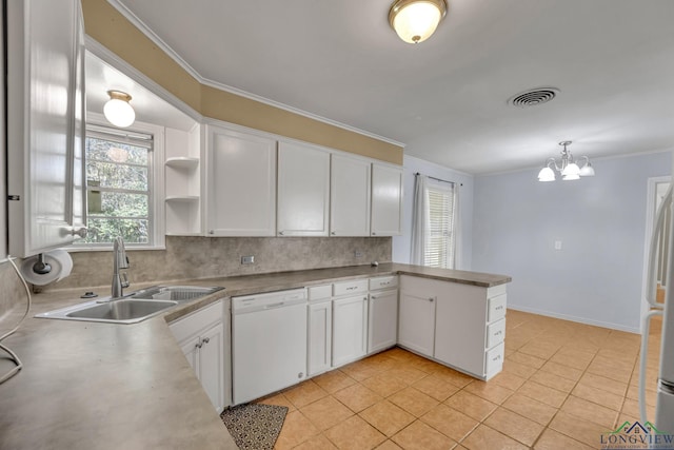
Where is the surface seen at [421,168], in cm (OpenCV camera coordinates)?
(138, -92, 447)

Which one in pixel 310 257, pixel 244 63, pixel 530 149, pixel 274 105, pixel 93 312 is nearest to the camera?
pixel 93 312

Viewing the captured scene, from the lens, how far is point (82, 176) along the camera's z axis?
1.06m

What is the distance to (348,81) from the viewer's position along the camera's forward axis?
2.17 metres

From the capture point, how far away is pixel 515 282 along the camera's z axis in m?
4.84

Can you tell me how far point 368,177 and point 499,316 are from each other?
196 cm

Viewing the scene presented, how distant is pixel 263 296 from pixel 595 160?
5093mm

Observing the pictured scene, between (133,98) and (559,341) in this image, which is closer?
(133,98)

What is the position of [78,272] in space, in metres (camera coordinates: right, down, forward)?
(-1.79, 0.33, 1.91)

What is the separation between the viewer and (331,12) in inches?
57.6

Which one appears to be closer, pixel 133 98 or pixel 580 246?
pixel 133 98

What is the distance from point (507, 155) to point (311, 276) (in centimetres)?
347

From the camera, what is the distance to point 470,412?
2.07 metres

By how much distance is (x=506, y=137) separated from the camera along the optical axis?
3.30 meters

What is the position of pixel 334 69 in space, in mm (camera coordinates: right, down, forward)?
(-19, -1130, 1996)

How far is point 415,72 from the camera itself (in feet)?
6.56

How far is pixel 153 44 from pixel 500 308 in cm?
340

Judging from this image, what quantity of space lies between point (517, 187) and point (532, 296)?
6.26 ft

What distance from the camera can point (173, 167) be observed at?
2.28 m

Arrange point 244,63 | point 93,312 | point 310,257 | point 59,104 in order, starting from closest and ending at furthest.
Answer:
point 59,104 < point 93,312 < point 244,63 < point 310,257

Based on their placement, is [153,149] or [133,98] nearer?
[133,98]

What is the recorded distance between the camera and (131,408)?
0.64 metres

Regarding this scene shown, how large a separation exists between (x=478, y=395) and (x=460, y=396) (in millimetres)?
157
